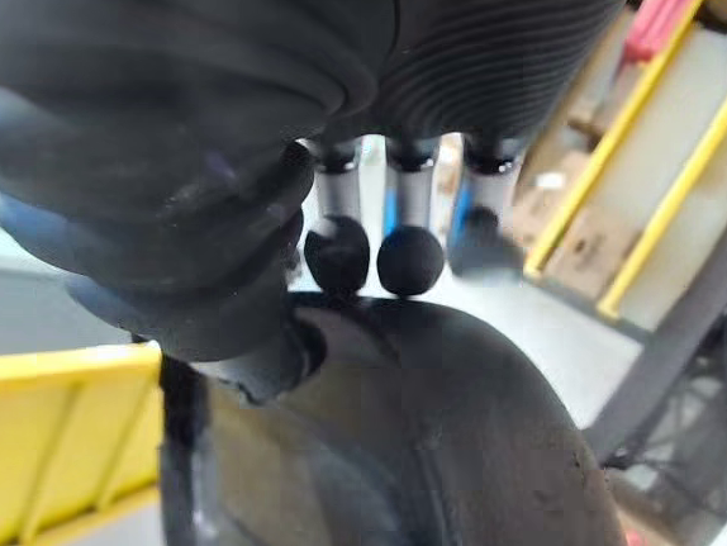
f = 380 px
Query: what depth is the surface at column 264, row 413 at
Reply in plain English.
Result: It's roughly 0.082 m from the lens.
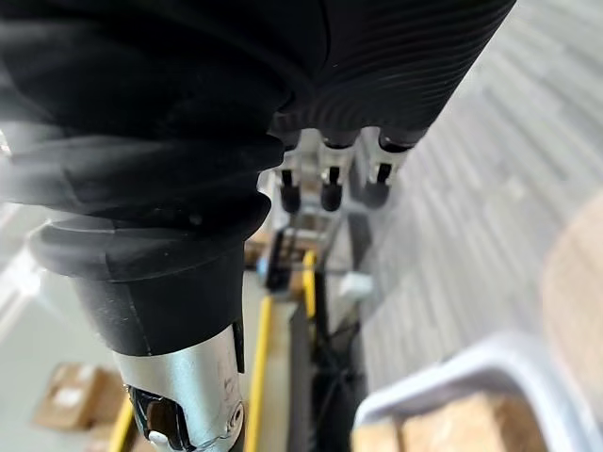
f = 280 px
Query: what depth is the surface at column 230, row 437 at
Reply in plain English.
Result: It's roughly 0.082 m from the lens.
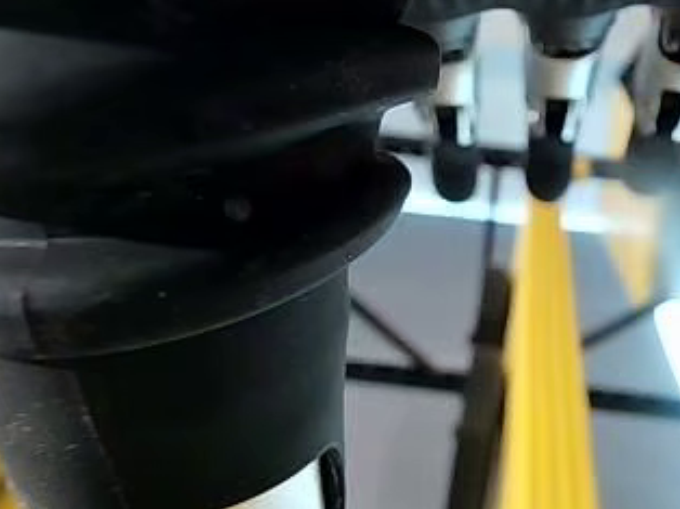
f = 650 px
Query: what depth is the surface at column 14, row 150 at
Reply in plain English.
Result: It's roughly 0.049 m from the lens.
